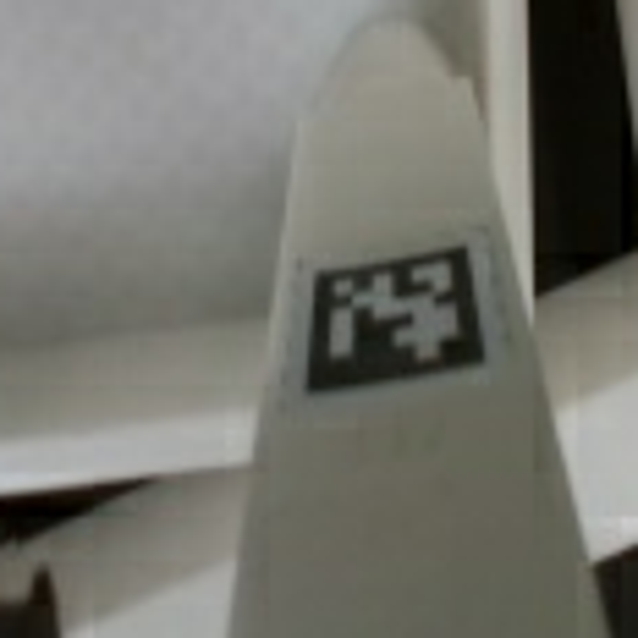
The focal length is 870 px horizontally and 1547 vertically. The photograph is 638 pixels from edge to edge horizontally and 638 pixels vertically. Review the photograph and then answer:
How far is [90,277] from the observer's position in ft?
0.62

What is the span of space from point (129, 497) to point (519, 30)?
0.10 m

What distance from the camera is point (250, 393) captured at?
17.6cm

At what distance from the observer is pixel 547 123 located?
0.18 meters

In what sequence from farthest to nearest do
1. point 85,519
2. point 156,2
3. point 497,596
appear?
point 85,519 → point 156,2 → point 497,596

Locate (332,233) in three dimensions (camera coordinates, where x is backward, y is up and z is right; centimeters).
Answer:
(-11.8, 0.7, 0.2)

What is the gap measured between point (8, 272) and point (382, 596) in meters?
0.14

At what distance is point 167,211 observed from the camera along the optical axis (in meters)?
0.19

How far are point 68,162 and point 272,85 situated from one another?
44 millimetres

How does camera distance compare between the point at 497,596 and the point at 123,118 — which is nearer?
the point at 497,596

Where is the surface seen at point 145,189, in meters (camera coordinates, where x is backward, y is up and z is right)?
(-0.185, 0.015, -0.037)

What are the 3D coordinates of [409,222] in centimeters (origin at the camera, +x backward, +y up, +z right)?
(-11.6, 0.7, 1.2)

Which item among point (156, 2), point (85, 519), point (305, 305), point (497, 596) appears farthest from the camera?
point (85, 519)

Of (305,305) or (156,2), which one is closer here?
(305,305)

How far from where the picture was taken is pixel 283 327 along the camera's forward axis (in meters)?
0.10

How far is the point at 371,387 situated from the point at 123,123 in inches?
4.16

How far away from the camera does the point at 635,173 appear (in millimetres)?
179

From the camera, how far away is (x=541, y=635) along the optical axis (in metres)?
0.07

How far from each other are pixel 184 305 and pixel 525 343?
0.11 m

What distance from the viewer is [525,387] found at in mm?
87

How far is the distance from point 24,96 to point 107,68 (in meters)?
0.02

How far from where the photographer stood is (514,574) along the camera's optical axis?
0.07 meters

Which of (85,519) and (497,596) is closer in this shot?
(497,596)
